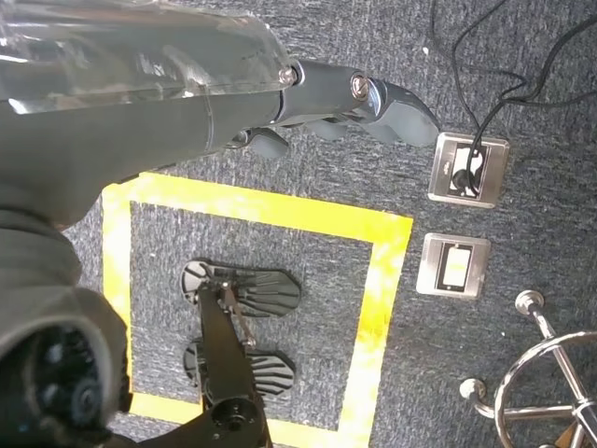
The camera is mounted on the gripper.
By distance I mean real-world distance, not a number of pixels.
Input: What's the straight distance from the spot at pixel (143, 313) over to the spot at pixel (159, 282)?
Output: 85 mm
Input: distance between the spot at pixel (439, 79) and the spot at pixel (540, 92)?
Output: 164 mm
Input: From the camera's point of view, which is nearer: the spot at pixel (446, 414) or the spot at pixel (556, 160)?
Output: The spot at pixel (556, 160)
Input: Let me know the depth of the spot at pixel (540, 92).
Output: 625 mm
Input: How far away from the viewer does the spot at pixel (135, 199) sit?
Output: 800 mm
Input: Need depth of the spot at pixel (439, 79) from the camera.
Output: 645 mm
